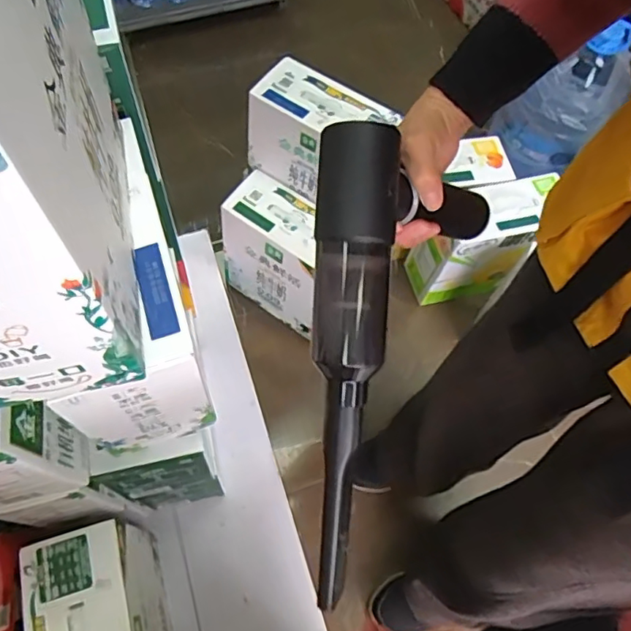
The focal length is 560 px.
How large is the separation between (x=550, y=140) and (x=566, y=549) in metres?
0.923

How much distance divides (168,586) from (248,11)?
147.3 centimetres

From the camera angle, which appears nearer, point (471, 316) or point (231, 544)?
point (231, 544)

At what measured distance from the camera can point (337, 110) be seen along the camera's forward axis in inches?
36.24

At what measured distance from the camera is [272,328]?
1274mm

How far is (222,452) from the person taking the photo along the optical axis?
1.045m

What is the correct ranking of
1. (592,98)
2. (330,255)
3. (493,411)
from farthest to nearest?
(592,98)
(493,411)
(330,255)

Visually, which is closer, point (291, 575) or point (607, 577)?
point (607, 577)

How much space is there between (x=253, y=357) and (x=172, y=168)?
2.483 ft

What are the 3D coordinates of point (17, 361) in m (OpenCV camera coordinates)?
(-0.188, 0.028, 0.342)

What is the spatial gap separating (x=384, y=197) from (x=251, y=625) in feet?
2.664

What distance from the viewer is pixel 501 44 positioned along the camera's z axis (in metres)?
0.427

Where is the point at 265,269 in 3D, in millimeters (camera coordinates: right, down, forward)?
(-105, -97, 1120)

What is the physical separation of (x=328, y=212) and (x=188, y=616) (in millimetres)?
805

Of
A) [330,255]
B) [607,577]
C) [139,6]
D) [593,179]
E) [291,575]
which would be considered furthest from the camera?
[139,6]

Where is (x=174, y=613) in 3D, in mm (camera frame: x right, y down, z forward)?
(-231, 472, 946)

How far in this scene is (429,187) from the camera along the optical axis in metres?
0.414

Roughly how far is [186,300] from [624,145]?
2.199ft

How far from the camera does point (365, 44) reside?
1.627m

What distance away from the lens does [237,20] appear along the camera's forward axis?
153.6 centimetres

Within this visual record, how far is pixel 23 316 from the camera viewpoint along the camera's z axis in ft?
0.966

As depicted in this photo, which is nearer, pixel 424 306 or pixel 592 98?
pixel 592 98

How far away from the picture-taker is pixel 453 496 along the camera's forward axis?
1.089 metres
